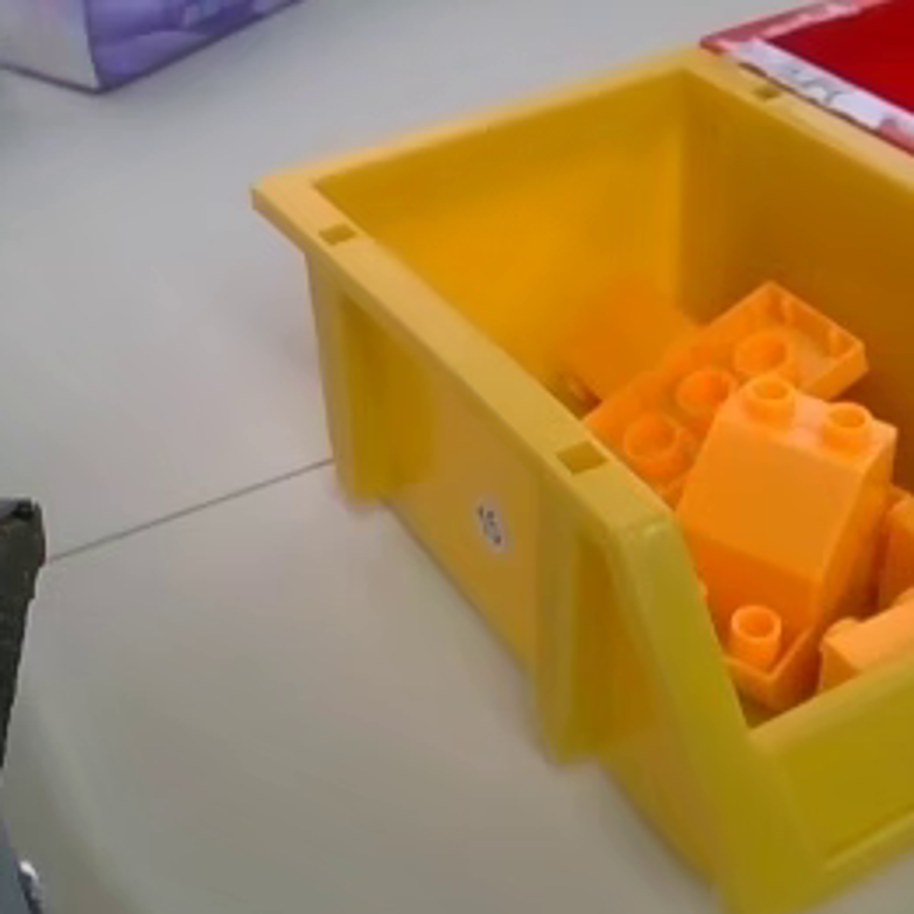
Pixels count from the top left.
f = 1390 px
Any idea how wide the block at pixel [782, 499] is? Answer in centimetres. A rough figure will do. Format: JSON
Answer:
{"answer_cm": 4}
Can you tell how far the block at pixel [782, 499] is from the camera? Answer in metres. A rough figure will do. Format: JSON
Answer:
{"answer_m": 0.25}
